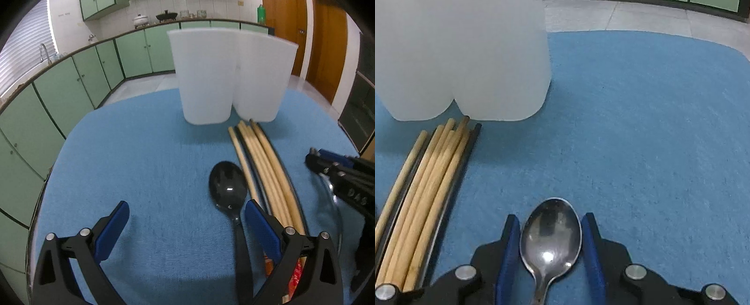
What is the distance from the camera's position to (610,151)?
0.503 feet

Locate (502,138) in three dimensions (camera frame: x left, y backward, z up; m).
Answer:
(0.038, -0.169, 0.009)

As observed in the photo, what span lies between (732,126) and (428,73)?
0.699 feet

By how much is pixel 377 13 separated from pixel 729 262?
0.232 m

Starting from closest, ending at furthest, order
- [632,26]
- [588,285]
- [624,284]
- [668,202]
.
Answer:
1. [624,284]
2. [588,285]
3. [668,202]
4. [632,26]

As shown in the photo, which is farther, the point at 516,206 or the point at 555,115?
the point at 555,115

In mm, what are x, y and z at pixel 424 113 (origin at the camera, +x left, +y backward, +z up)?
(107, -187, 30)

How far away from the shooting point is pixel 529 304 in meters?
0.103

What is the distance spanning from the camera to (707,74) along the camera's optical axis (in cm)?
19.6

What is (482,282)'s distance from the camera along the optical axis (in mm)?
73

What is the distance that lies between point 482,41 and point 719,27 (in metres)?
1.748

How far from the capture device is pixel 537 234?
120 millimetres

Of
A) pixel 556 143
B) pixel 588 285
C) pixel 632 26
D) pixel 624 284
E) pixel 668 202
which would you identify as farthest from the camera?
pixel 632 26

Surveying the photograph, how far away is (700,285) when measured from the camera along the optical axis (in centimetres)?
9.9

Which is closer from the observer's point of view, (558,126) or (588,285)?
(588,285)

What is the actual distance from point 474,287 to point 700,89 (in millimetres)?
196

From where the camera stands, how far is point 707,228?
0.116m

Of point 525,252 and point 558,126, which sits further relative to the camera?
point 558,126

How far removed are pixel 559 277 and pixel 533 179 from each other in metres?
0.056

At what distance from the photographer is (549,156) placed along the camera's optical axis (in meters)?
0.155

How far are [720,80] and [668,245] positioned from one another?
15.3 cm

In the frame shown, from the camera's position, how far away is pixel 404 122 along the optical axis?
194 millimetres

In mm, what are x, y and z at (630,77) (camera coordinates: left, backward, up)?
(-53, -198, 58)
